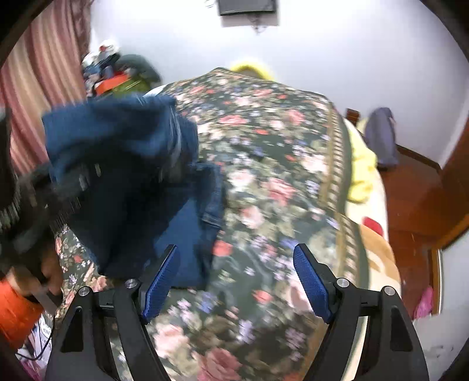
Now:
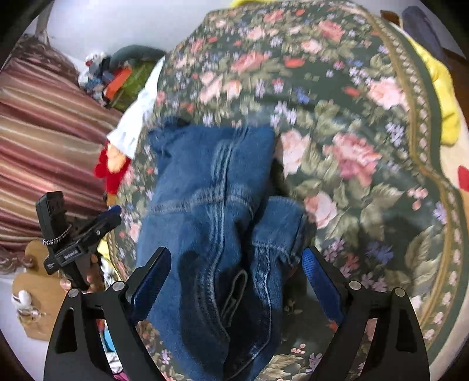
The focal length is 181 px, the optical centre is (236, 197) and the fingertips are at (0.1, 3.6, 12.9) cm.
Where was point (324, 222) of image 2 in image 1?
[253, 225]
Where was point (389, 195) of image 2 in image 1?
[299, 211]
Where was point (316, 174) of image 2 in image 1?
[253, 195]
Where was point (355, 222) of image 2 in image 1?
[273, 226]
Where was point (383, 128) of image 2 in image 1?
[304, 182]
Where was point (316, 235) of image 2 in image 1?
[246, 231]
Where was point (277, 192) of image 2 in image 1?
[222, 201]
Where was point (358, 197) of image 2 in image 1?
[277, 211]
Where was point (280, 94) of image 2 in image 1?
[245, 147]
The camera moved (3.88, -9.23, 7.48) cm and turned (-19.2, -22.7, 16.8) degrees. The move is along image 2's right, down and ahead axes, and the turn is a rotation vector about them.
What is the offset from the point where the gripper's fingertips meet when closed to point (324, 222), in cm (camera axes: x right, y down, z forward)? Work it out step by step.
Match in image 1: (253, 225)
Lens distortion: small
Without the rotation = (253, 225) rotated by (19.2, 22.7, -16.8) degrees = (332, 145)
Disparity in y = 145 − 222 = -77 px
Pixels from centre = 145 − 197 = -52 px
Depth = (focal length × move down − pixels from centre × move ahead) / disparity = (181 × (-9.23) − (-52) × 7.48) / (-77) = (-1670.63 − (-388.96)) / (-77) = -1281.67 / (-77) = 16.6 cm
Right of the camera ≈ 8.9 cm
Down from the camera ≈ 2.5 cm
Offset = (right, down, depth) − fingertips = (8.9, 2.5, 16.6) − (0.1, 3.6, 12.9) = (8.8, -1.1, 3.7) cm
Between the fingers? no
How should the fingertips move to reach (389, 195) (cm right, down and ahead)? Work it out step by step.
Match in image 1: (299, 211)
Lens distortion: large, but it has little effect on this depth
Without the rotation = (299, 211) rotated by (19.2, 22.7, -16.8) degrees = (397, 105)
Disparity in y = 105 − 195 = -90 px
Pixels from centre = 105 − 197 = -92 px
Depth = (focal length × move down − pixels from centre × move ahead) / disparity = (181 × (-9.23) − (-92) × 7.48) / (-90) = (-1670.63 − (-688.16)) / (-90) = -982.47 / (-90) = 10.9 cm
Right of the camera ≈ 12.6 cm
Down from the camera ≈ -0.2 cm
Offset = (right, down, depth) − fingertips = (12.6, -0.2, 10.9) − (0.1, 3.6, 12.9) = (12.5, -3.8, -2.0) cm
Between the fingers? no
